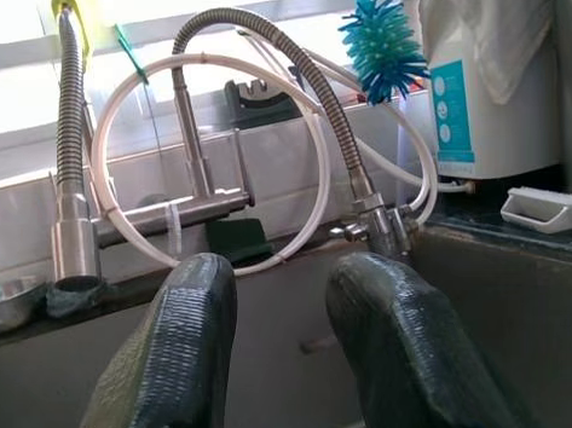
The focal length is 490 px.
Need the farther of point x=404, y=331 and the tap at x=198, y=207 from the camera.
tap at x=198, y=207
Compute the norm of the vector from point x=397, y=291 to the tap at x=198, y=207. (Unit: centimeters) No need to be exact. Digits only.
41
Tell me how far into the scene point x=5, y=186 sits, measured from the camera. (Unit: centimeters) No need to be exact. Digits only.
46
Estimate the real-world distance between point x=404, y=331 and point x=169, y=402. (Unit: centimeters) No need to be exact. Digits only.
3
